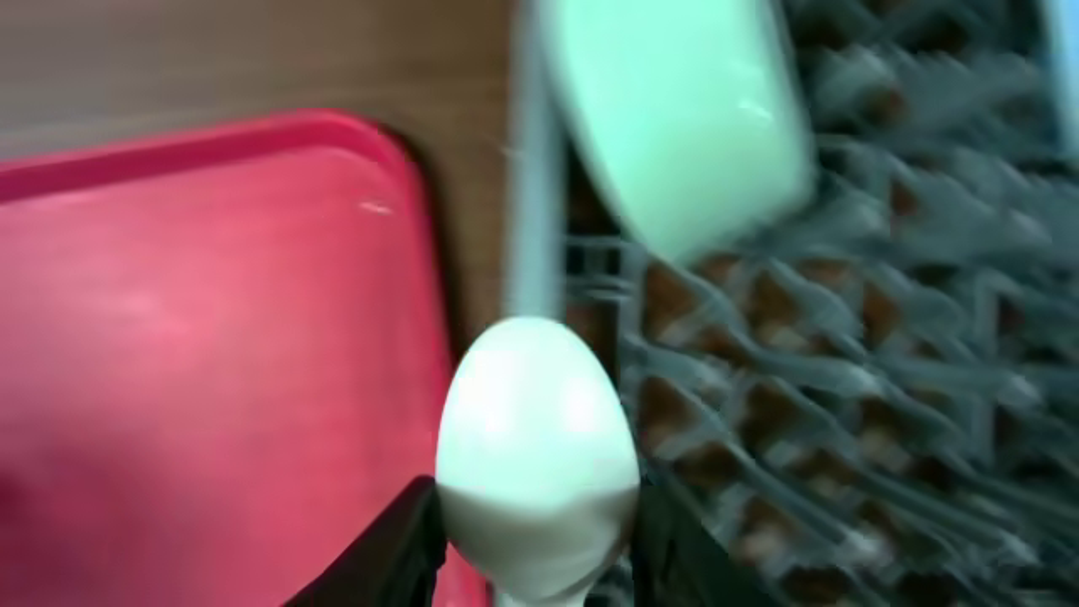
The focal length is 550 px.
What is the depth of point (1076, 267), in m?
0.26
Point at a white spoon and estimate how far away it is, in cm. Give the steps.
Location: (536, 478)
Endpoints: (437, 461), (636, 461)
Span in the image = 636 - 437 = 199 px
Physical span: about 3.4 cm
Distance from the camera = focal length * physical span / span in the image = 550 * 3.4 / 199 = 9.4 cm
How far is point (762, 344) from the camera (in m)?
0.27
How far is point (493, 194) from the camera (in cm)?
27.2
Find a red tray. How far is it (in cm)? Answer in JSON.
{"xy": [226, 356], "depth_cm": 26.6}
